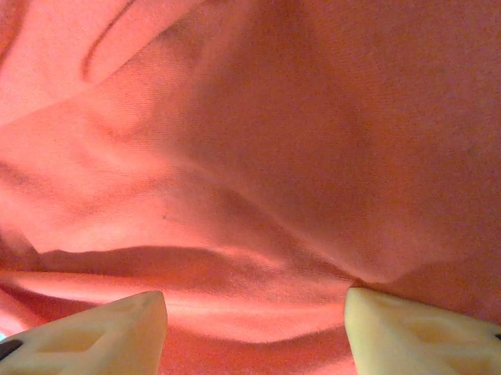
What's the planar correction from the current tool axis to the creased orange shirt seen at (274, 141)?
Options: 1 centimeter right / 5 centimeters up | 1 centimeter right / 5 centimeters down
1 centimeter right / 5 centimeters up

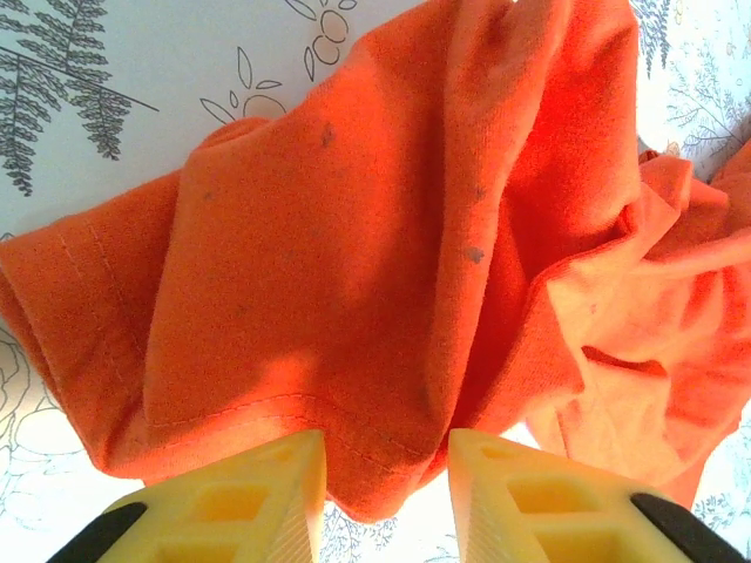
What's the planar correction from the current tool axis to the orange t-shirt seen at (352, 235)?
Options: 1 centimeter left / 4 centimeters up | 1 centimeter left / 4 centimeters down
1 centimeter left / 4 centimeters up

